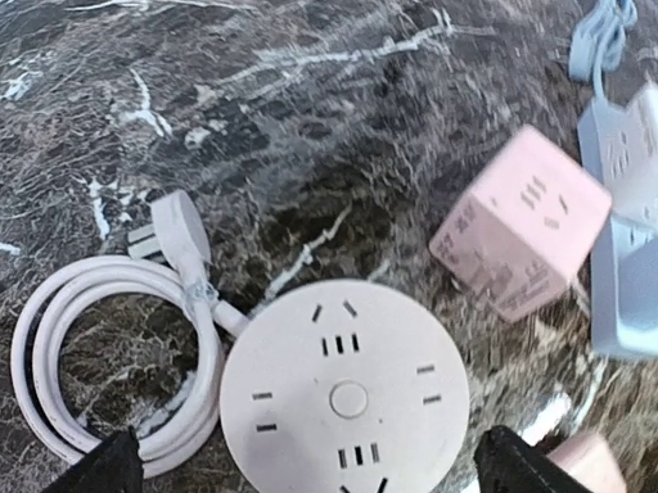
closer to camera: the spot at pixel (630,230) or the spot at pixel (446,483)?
The spot at pixel (446,483).
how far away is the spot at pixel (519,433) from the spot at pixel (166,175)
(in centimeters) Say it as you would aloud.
Twenty-three centimetres.
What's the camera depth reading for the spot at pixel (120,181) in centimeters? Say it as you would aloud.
Twenty-three centimetres.
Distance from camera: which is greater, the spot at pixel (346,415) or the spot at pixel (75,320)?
The spot at pixel (75,320).
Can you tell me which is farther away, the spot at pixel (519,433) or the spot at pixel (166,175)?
The spot at pixel (166,175).
